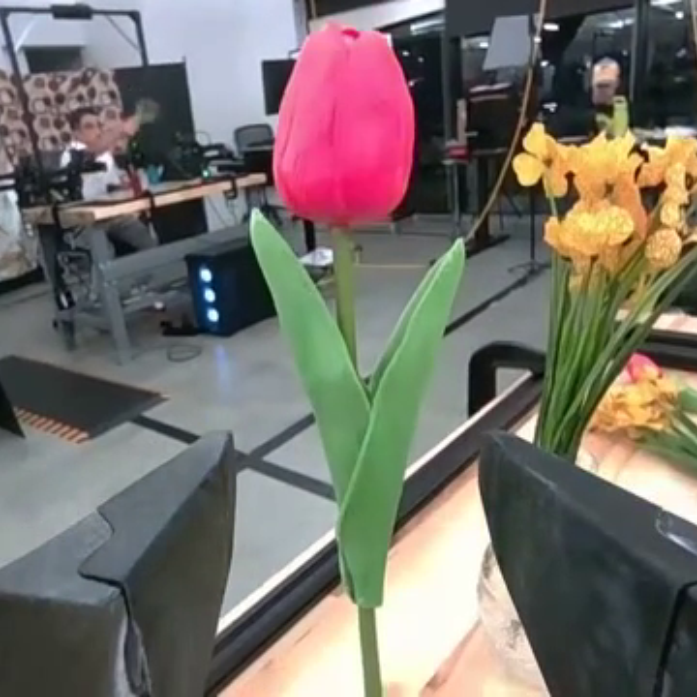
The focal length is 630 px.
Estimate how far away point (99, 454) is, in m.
2.53
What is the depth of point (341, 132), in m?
0.15
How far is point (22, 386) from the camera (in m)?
3.31
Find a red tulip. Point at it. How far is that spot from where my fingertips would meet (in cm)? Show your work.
Where the fingertips would meet: pixel (359, 464), depth: about 11.0 cm
Red tulip: pixel (343, 153), depth: about 14.9 cm
Ahead = object depth - fingertip depth = 14.9 - 11.0 = 3.9 cm
Right of the fingertips: about 0.0 cm
Down from the fingertips: about -6.7 cm
Total distance = sqrt(ahead^2 + right^2 + down^2) = sqrt(3.9^2 + 0.0^2 + (-6.7)^2) = 7.8 cm
